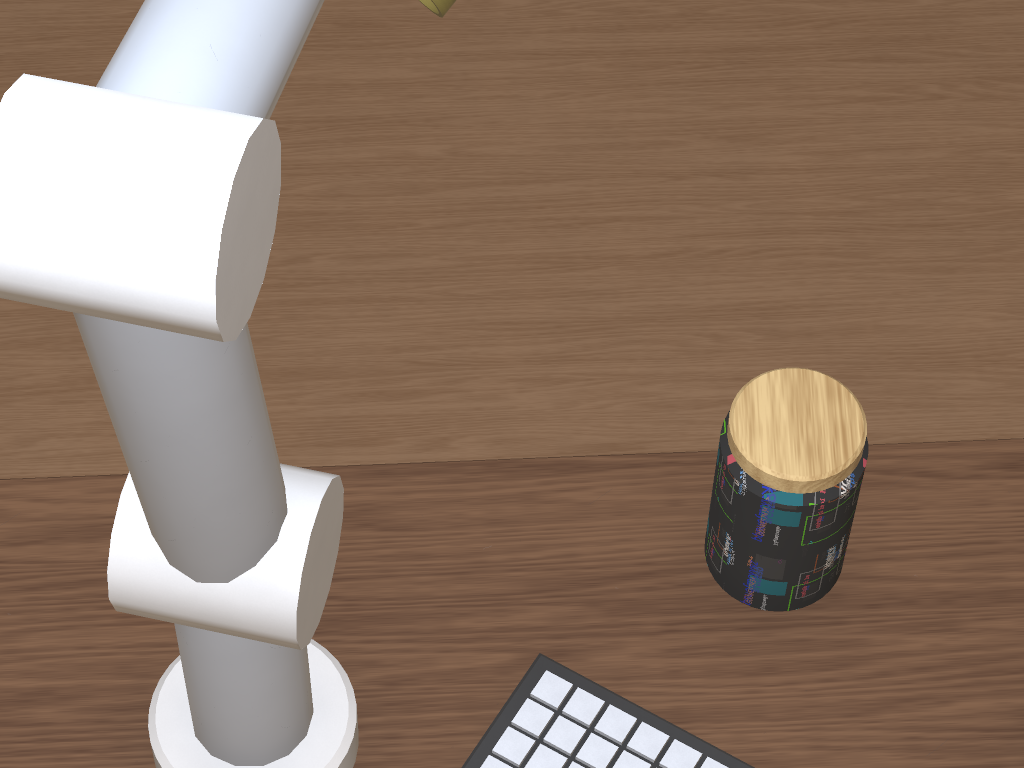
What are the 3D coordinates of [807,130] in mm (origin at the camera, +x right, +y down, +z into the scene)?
(305, -261, 2654)

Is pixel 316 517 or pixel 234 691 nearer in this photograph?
pixel 316 517

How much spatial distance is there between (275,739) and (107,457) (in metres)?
1.179

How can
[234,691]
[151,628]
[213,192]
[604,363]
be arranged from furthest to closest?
1. [604,363]
2. [151,628]
3. [234,691]
4. [213,192]

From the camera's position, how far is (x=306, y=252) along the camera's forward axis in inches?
100.48

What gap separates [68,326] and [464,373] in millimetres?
388

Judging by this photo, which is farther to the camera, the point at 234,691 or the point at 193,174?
the point at 234,691

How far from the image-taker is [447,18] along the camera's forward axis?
273.7 centimetres

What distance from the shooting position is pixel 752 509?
129.9 cm

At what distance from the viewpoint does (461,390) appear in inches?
96.81

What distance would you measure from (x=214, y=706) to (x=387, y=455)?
1.184 metres

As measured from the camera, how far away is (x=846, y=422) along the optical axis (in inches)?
50.75

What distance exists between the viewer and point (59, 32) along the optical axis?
2.717 meters

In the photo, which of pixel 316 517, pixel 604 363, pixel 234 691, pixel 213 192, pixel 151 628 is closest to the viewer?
pixel 213 192

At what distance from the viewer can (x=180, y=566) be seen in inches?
44.21

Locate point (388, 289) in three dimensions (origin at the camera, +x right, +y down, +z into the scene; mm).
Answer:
(-121, -93, 2527)

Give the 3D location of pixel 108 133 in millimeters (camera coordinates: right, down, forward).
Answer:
(-136, -85, 871)

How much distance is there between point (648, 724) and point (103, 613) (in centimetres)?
29.6

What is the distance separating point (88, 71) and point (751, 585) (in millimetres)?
1511

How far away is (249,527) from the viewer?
108.9 cm

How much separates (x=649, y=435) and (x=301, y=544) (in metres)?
1.329

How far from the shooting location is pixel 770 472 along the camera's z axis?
1273 millimetres
